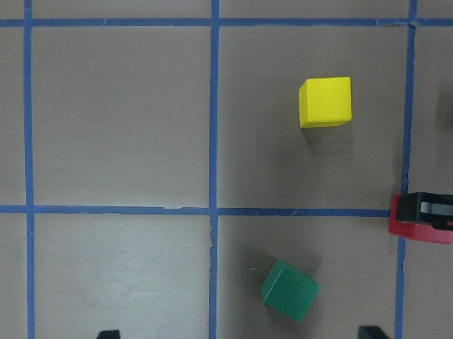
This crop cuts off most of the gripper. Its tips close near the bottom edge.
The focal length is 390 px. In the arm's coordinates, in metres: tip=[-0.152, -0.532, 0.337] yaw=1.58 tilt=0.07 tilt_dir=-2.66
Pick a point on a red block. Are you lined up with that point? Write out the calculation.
Red block: at (414, 231)
Spot straight below the gripper: (224, 231)
Offset right in the picture ≈ 0.214 m
Offset up in the picture ≈ 0.005 m
Picture right, in the arm's axes = (cos(yaw), sin(yaw)) = (cos(1.58), sin(1.58)) = (-0.009, 1.000)
Picture up, in the arm's axes = (-sin(yaw), cos(yaw)) = (-1.000, -0.009)
Move = offset right × picture right + offset up × picture up = 0.214 × (-0.009, 1.000) + 0.005 × (-1.000, -0.009) = (-0.007, 0.214) m
New position = tip + move = (-0.152, -0.532) + (-0.007, 0.214) = (-0.159, -0.318) m
Length of the move = √((-0.007)² + 0.214²) = 0.214 m
Lined up (within 0.02 m)? 0.214 ≥ 0.02, so no
